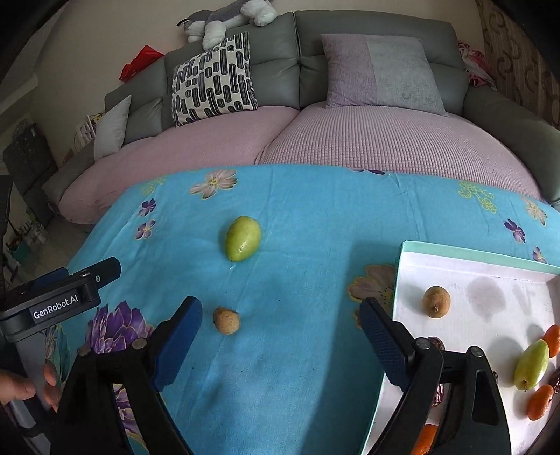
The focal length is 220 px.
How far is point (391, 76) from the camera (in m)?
0.434
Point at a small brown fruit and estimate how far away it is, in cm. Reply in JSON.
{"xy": [226, 320], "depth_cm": 15.7}
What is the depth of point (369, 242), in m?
0.206
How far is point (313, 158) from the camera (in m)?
0.361
